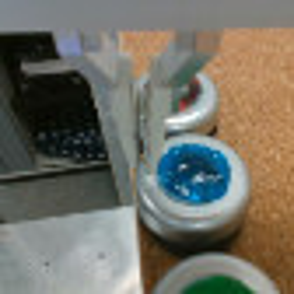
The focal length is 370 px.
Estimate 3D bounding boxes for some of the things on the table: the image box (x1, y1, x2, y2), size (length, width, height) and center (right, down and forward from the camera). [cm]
- silver jar with blue top: [136, 133, 248, 248]; [6.6, 6.0, 4.4]; [3.0, 2.9, 22.4] cm

